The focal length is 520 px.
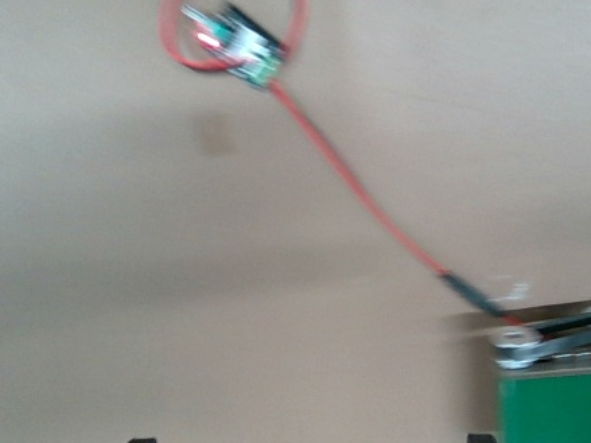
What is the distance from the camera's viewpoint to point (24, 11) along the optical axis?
1.237ft

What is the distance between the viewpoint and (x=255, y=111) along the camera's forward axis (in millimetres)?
378

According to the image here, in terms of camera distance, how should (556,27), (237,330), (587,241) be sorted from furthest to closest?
(237,330)
(587,241)
(556,27)

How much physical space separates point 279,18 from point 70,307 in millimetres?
280

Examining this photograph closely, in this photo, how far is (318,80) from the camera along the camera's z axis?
0.367 meters

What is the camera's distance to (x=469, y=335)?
408 millimetres

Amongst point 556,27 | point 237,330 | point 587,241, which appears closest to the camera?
point 556,27

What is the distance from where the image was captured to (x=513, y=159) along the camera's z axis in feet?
1.200

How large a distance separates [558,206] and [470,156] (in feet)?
0.254

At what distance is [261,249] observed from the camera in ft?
1.335

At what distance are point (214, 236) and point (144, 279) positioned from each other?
69 mm

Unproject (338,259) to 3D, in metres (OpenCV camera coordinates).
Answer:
(0.034, 0.029, 0.402)

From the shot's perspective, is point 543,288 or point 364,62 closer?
point 364,62

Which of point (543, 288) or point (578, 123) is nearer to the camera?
point (578, 123)

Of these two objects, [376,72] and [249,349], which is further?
[249,349]

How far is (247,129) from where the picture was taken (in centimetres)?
38.2

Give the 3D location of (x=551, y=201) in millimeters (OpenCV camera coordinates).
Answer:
(190, -15, 371)

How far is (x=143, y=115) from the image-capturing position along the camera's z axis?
388 mm

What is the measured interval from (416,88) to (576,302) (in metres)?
0.210

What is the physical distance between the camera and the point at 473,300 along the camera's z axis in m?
0.398

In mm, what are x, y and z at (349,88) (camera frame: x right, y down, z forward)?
(38, -92, 366)

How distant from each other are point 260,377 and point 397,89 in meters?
0.257

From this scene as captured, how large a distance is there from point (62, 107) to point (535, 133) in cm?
33.7
